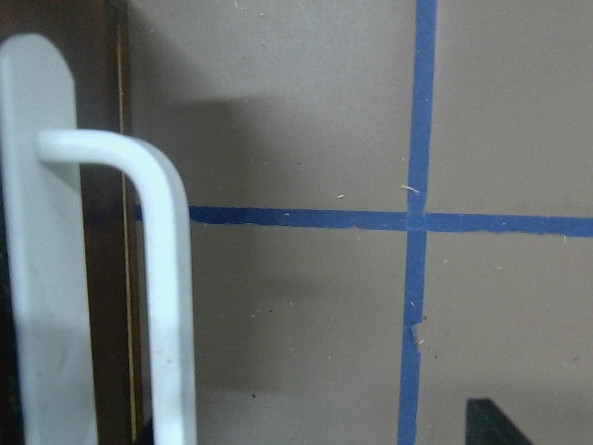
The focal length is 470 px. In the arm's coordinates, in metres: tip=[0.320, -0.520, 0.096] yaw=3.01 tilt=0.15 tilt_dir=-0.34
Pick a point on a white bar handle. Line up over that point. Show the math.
White bar handle: at (169, 300)
Going straight down, the gripper lands at: (336, 333)
Error right in the image ≈ -0.038 m
Error up in the image ≈ 0.044 m
Image right, in the arm's axes = (cos(yaw), sin(yaw)) = (cos(3.01), sin(3.01)) = (-0.991, 0.131)
Image up, in the arm's axes = (-sin(yaw), cos(yaw)) = (-0.131, -0.991)
Move = error right · image right + error up · image up = -0.038 · (-0.991, 0.131) + 0.044 · (-0.131, -0.991) = (0.032, -0.049) m
Goal = tip + move = (0.320, -0.520) + (0.032, -0.049) = (0.352, -0.569) m
Length of the move = √(0.032² + (-0.049)²) = 0.059 m
Lined up before moving (within 0.02 m)? 0.059 ≥ 0.02, so no
